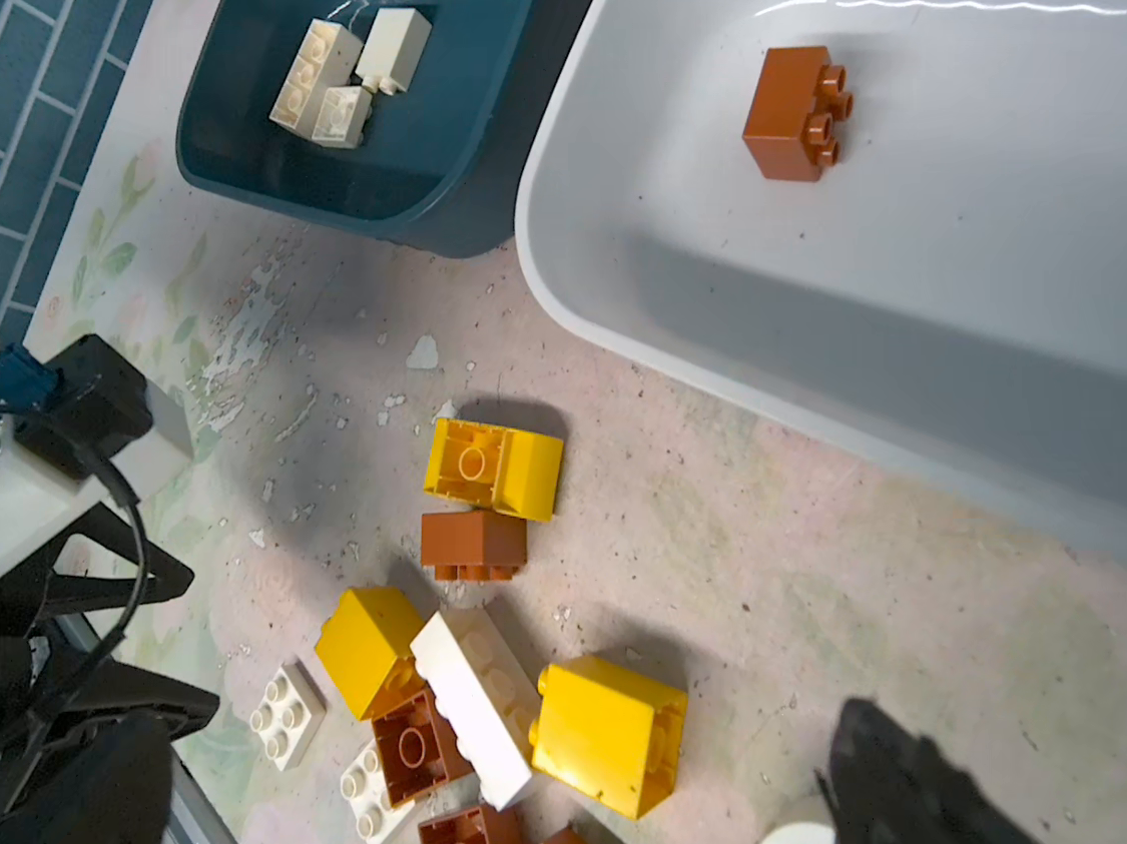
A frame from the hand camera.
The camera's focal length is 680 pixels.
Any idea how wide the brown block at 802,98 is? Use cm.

Approx. 3 cm

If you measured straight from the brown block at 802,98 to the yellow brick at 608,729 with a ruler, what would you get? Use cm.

Approx. 20 cm

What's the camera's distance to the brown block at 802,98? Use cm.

Approx. 22 cm

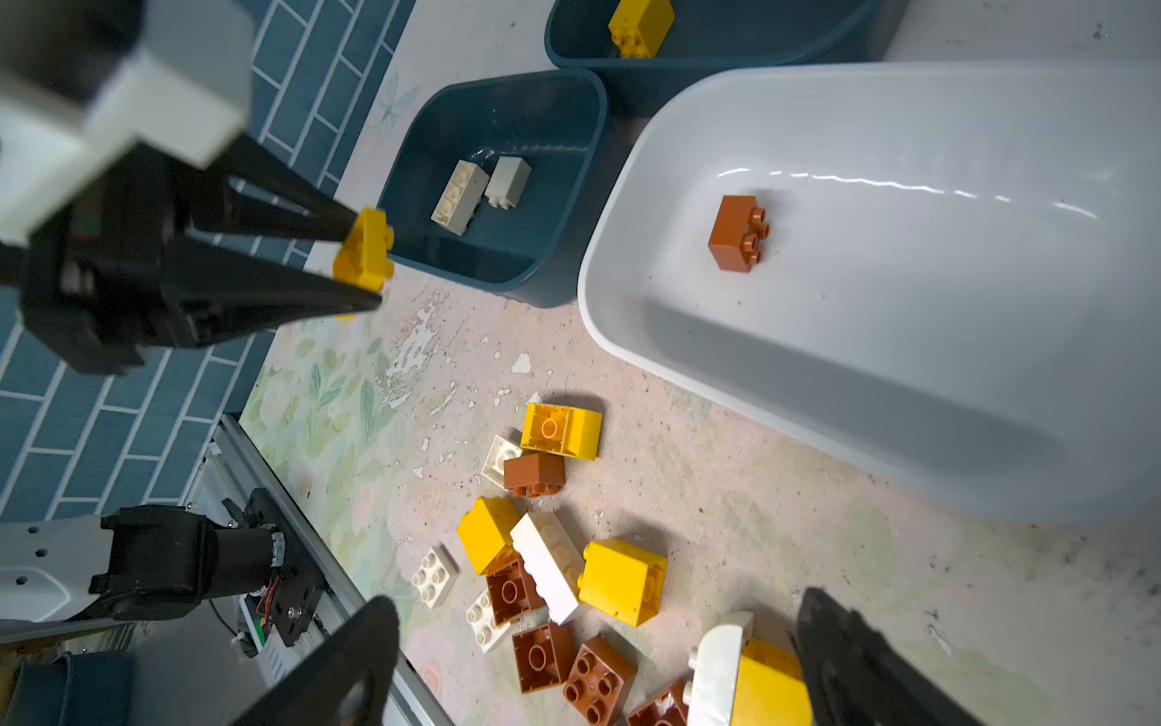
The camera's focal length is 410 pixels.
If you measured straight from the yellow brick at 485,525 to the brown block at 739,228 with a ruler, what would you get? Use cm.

Approx. 25 cm

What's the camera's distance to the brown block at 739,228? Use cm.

Approx. 24 cm

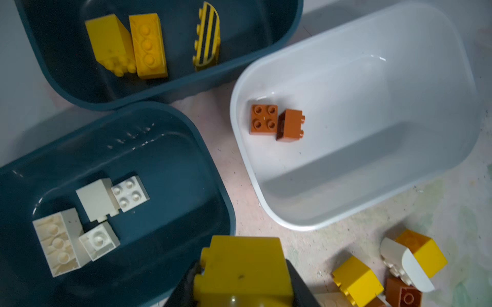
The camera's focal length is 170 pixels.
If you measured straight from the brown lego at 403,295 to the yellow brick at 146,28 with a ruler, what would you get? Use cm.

Approx. 45 cm

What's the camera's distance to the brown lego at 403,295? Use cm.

Approx. 23 cm

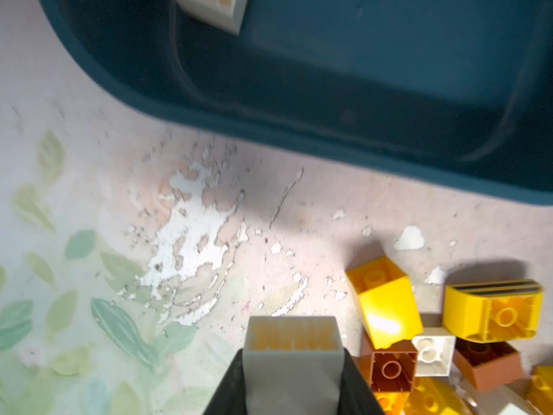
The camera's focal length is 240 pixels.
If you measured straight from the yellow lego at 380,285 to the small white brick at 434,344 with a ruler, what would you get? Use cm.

Approx. 8 cm

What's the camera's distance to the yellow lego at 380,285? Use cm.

Approx. 14 cm

